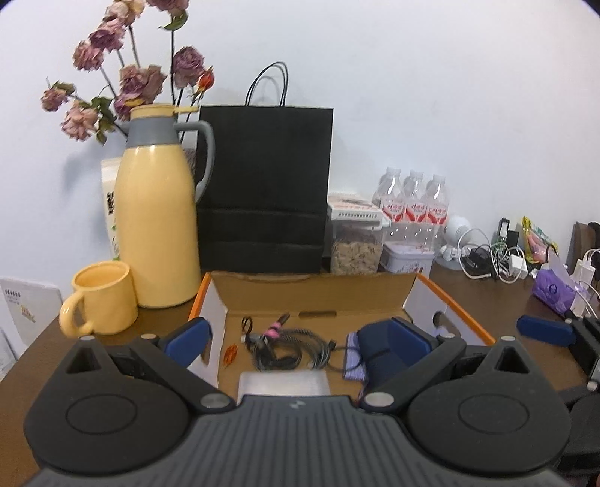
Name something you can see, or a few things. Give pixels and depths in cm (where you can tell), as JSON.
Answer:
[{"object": "seed jar", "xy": [356, 247], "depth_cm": 53.4}, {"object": "yellow thermos", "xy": [156, 232], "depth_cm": 36.8}, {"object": "dark blue case", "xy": [389, 343]}, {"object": "coiled black cable", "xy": [289, 343]}, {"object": "open red cardboard box", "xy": [318, 295], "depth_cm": 41.1}]

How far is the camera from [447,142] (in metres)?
0.595

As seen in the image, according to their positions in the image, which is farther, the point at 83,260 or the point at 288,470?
the point at 83,260

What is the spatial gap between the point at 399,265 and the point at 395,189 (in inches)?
7.14

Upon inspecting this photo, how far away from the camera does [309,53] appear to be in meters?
0.508

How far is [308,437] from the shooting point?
0.048 meters

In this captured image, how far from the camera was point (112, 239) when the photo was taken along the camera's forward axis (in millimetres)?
443

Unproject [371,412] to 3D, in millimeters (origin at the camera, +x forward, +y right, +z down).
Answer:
(57, 18, 39)

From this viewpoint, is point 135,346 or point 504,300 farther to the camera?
point 504,300

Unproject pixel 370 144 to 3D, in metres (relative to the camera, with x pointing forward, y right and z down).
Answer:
(0.592, 0.165, -0.242)

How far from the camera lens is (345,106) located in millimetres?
558

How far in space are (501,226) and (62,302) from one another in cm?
140.0

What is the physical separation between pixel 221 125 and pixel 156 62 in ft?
0.912

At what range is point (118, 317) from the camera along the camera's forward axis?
32.6 cm

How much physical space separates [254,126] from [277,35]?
0.836 ft

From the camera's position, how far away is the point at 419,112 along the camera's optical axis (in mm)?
567

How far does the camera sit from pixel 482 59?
508 mm
